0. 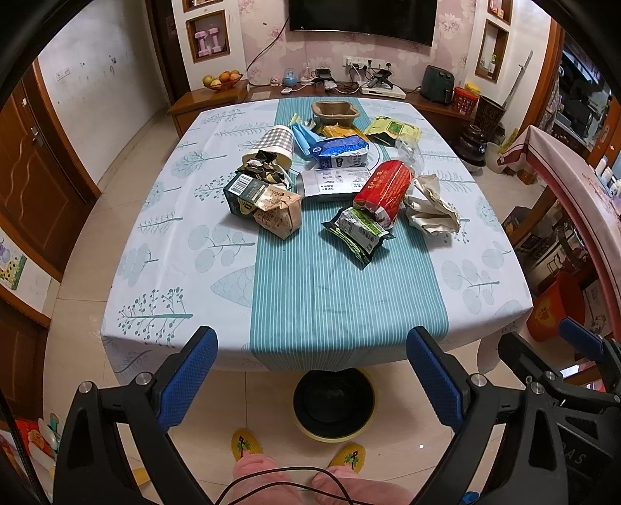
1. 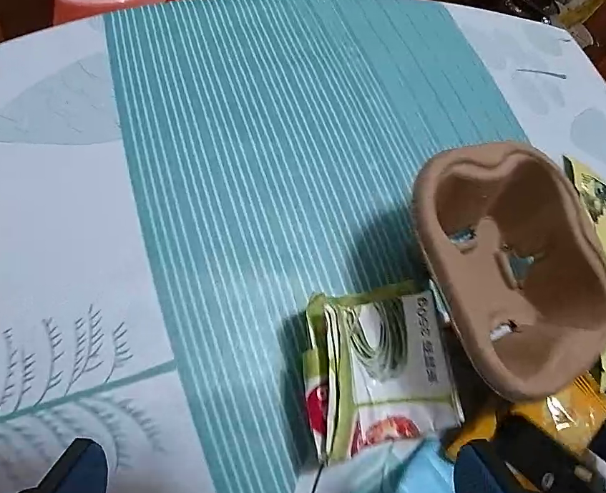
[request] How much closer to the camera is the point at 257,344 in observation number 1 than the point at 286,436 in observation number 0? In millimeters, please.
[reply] 528 millimetres
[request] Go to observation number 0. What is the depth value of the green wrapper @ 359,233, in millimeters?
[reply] ~295 millimetres
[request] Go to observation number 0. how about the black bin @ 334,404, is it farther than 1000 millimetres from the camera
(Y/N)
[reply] N
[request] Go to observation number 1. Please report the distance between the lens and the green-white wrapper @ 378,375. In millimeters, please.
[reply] ~166 millimetres
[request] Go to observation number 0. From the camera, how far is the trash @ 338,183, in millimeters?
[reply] ~332 millimetres
